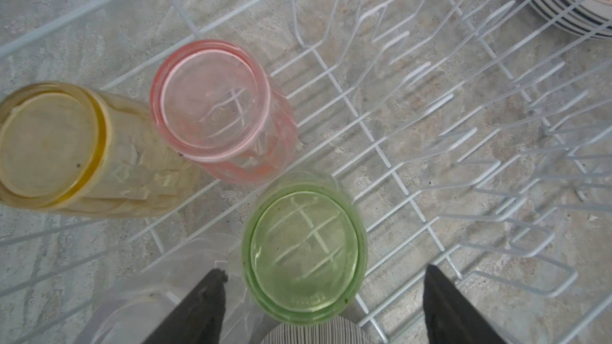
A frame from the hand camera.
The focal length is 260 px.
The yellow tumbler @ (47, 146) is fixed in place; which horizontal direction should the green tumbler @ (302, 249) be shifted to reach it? left
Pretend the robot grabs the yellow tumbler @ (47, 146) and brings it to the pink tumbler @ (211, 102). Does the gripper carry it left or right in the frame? right
